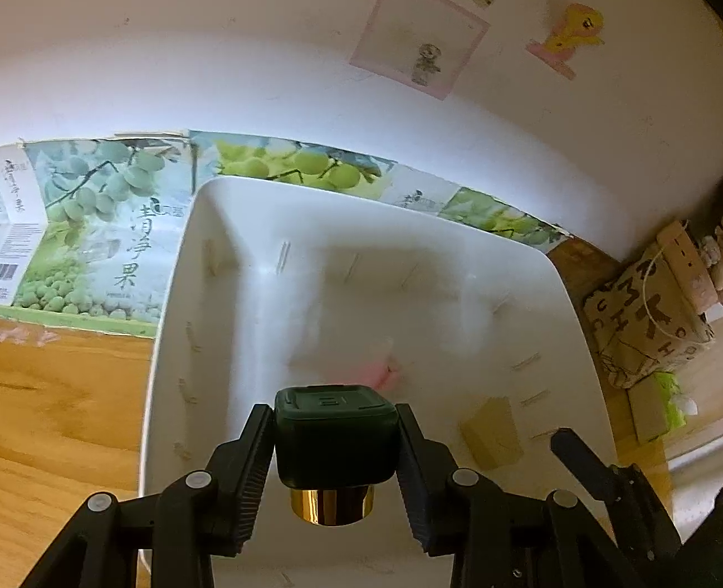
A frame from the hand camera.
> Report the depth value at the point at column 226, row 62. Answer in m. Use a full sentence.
The depth of the point at column 226, row 62 is 0.166 m.
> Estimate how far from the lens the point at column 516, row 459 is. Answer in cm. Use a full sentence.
The point at column 516, row 459 lies at roughly 23.5 cm from the camera.
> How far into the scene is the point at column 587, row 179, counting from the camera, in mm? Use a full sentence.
The z-distance from the camera to the point at column 587, row 179 is 269 mm.
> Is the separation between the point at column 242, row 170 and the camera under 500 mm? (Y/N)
Y
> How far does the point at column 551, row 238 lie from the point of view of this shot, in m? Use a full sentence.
The depth of the point at column 551, row 238 is 0.327 m.
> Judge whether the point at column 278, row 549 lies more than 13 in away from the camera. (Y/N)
N
